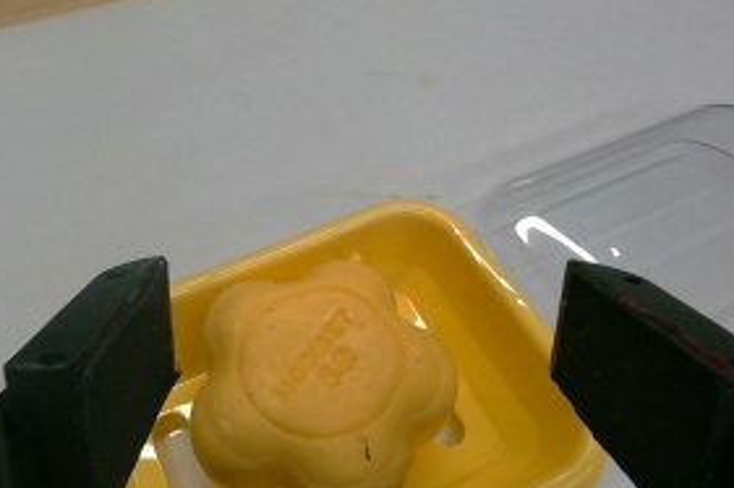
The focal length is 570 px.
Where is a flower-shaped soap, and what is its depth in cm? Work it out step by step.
Position in the image: (325, 397)
Endpoints: (214, 347), (437, 428)
Size in pixels = √((437 - 214)² + (428 - 347)²) = 237 px
Actual size ≈ 5.5 cm
Distance = focal length · actual size / size in pixels = 570 · 5.5 / 237 = 13.2 cm
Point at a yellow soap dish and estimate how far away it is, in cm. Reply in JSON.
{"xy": [510, 465], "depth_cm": 14.7}
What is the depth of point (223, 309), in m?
0.14
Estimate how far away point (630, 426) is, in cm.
7.9
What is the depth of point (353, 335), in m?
0.13
